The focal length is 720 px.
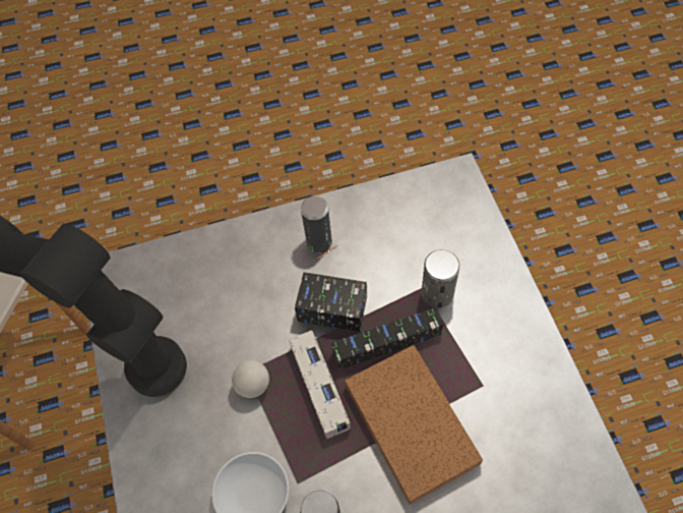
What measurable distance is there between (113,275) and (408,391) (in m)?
0.639

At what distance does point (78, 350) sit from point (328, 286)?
1283 mm

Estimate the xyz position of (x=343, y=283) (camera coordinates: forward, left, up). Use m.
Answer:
(1.366, -0.003, -0.051)

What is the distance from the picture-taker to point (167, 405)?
1334 millimetres

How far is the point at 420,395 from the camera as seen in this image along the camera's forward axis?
1.282m

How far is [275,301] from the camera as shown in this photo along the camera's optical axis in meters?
1.427

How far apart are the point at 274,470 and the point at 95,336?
14.92 inches

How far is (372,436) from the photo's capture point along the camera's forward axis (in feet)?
4.209

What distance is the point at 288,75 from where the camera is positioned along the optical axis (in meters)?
2.862

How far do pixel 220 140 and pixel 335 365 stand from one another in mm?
1568

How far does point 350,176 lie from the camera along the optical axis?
2.612 m

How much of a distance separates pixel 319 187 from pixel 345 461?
1460 mm

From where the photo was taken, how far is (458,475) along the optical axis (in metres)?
1.232

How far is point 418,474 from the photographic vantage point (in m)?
1.215

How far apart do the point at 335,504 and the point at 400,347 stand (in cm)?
35.2

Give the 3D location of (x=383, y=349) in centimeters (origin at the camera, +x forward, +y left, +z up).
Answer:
(133.7, -7.8, -17.2)

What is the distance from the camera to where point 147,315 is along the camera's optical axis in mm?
1177

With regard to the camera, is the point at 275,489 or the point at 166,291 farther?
the point at 166,291

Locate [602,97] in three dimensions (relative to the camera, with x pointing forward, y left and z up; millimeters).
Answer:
(2742, -1002, 611)
